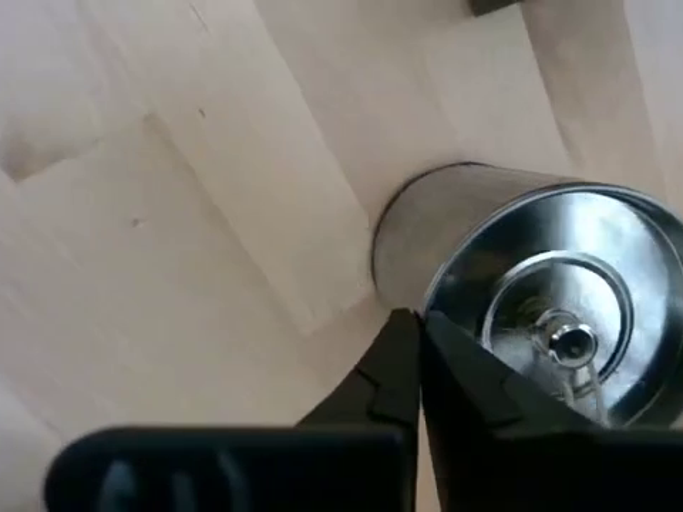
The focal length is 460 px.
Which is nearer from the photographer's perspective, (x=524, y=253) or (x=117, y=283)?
(x=524, y=253)

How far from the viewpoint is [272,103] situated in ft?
0.54

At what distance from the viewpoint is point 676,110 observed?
205 mm

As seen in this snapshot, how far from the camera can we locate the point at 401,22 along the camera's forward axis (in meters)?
0.17

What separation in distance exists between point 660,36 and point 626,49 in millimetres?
19

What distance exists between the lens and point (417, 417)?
63 millimetres

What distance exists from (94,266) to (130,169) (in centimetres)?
3.6

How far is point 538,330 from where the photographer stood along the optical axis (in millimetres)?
122

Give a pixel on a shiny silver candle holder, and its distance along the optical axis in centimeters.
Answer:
(551,305), 12.4 centimeters

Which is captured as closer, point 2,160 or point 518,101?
point 2,160

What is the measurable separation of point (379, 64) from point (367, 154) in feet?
0.11

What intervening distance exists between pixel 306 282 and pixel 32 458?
0.12m

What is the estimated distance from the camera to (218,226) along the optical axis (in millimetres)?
171

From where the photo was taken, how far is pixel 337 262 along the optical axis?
7.32 inches

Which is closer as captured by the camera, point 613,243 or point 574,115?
point 613,243

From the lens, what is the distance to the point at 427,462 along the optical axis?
0.729 feet

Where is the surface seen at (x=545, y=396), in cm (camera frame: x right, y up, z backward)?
(2.9, -2.0, -6.4)

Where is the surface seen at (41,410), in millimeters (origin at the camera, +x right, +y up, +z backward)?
(-108, -56, -174)
